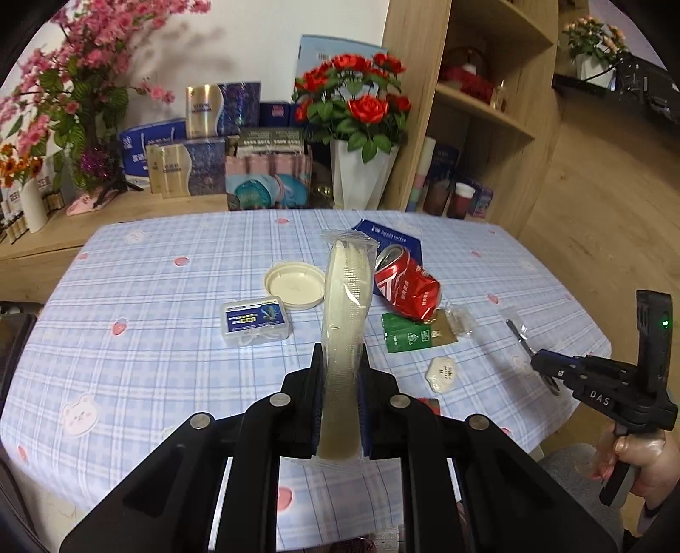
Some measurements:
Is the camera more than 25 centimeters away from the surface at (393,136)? Yes
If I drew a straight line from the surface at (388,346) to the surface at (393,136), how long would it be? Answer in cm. 49.1 centimeters
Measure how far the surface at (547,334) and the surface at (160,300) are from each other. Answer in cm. 66.6 centimeters
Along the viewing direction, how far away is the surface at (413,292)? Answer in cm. 34.8 centimeters
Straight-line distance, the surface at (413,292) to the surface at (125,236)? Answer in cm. 57.8 centimeters
